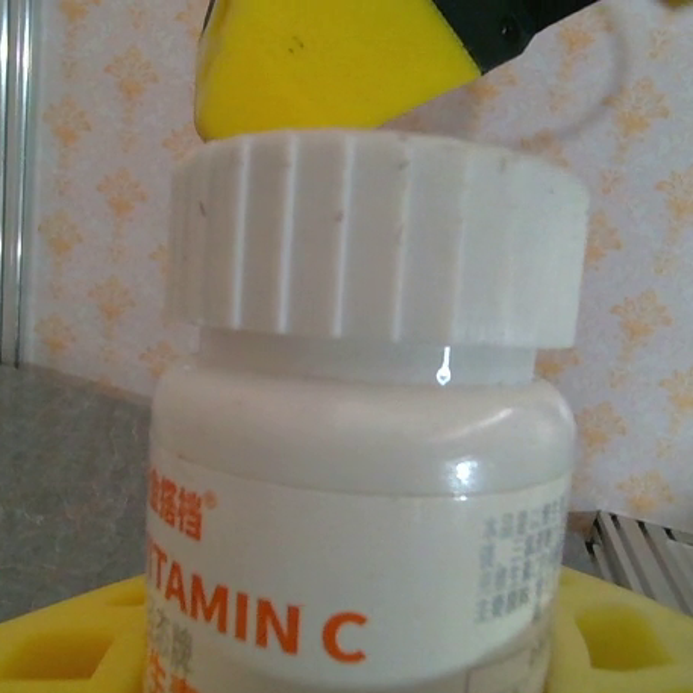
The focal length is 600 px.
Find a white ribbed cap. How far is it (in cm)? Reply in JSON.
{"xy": [382, 235], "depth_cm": 4.9}
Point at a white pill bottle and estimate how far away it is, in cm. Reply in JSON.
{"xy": [360, 478], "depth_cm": 4.9}
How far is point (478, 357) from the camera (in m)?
0.06
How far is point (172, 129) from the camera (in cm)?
63.0
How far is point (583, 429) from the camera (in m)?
0.64
